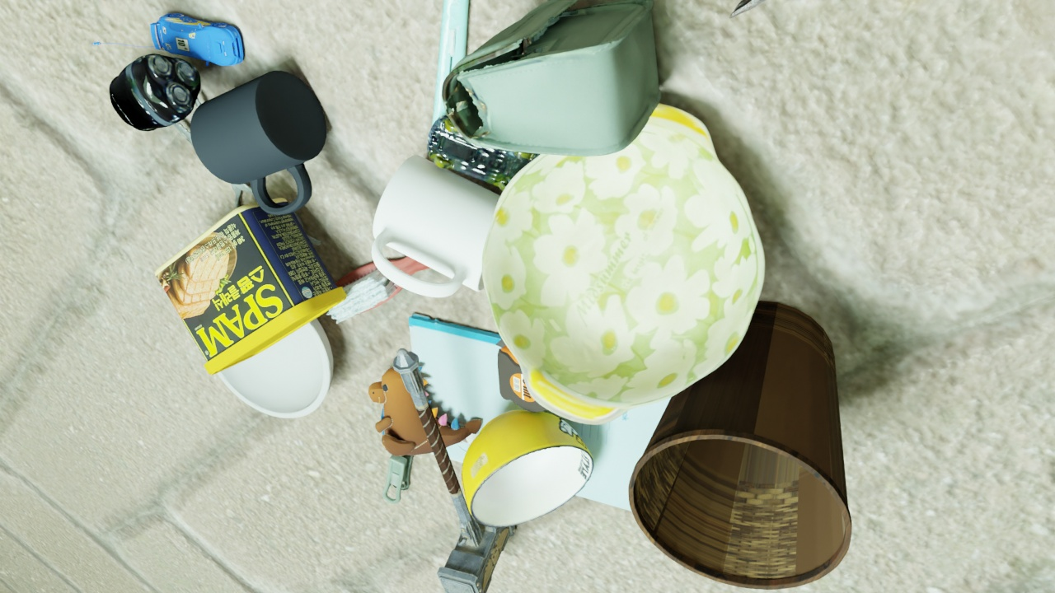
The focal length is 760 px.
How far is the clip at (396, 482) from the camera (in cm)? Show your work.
Edges: (402, 456), (393, 503)
True span ≈ 5.2 cm
Span in pixels = sqrt((402 - 393)^2 + (503 - 456)^2) = 48 px
Distance from the camera = focal length * true span / span in pixels = 760 * 5.2 / 48 = 82.3 cm
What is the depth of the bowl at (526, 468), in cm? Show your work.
Edges: (461, 468), (592, 468)
True span ≈ 11.8 cm
Span in pixels = 592 - 461 = 131 px
Distance from the camera = focal length * true span / span in pixels = 760 * 11.8 / 131 = 68.5 cm
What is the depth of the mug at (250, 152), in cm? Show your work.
Edges: (273, 70), (272, 215)
True span ≈ 11.7 cm
Span in pixels = sqrt((273 - 272)^2 + (215 - 70)^2) = 145 px
Distance from the camera = focal length * true span / span in pixels = 760 * 11.7 / 145 = 61.3 cm
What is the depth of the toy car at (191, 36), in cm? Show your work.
Edges: (150, 29), (243, 49)
True span ≈ 7.5 cm
Span in pixels = sqrt((243 - 150)^2 + (49 - 29)^2) = 95 px
Distance from the camera = focal length * true span / span in pixels = 760 * 7.5 / 95 = 60.0 cm
